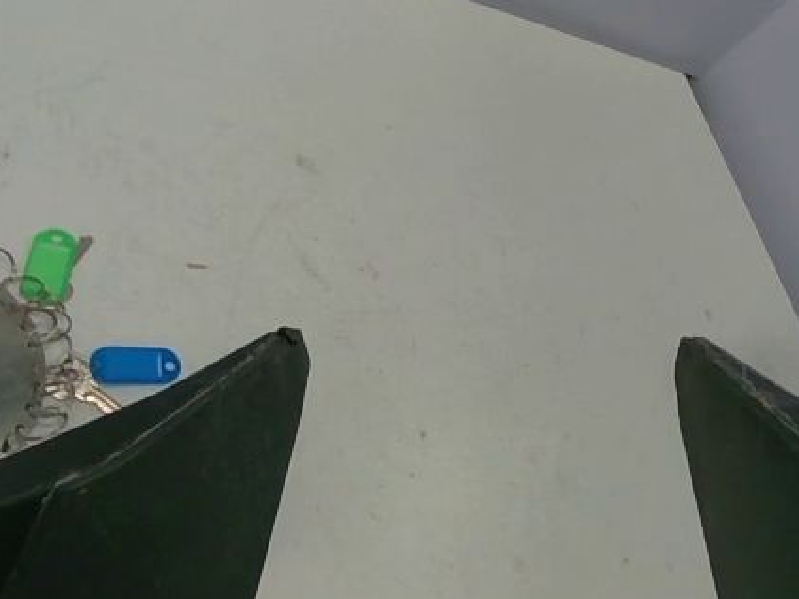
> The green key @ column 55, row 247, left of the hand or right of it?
left
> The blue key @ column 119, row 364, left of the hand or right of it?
left
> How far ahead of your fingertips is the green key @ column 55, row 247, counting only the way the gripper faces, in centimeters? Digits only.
18.9
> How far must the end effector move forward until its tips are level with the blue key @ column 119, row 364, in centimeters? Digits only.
13.2
